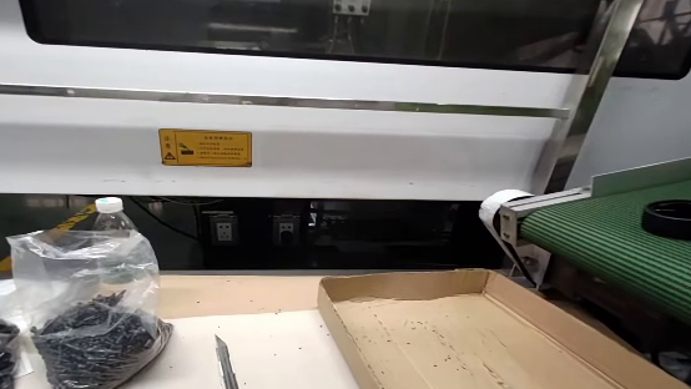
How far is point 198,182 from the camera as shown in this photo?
26.53 inches

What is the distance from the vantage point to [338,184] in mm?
725

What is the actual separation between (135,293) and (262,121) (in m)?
0.39

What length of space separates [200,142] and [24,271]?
35.7cm

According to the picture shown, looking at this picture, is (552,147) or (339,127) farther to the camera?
(552,147)

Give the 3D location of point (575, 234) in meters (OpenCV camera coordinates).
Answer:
(0.281, 0.066, 0.509)

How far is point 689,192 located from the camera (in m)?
0.56

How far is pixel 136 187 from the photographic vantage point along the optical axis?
660mm

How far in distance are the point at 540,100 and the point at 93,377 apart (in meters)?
0.81

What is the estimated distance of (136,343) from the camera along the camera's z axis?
0.41 meters

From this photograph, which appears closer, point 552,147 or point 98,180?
point 98,180

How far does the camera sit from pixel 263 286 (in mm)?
669

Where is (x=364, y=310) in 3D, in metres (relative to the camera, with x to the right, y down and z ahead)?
(0.028, 0.244, 0.609)

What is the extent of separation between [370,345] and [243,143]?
45.9 centimetres

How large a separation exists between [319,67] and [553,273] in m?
0.63

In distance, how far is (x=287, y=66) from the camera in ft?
2.48

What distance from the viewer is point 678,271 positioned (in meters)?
0.40

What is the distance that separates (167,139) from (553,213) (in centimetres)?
60.2

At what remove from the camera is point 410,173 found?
736 mm

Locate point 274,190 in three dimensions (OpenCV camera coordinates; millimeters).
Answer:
(-132, -10, 714)
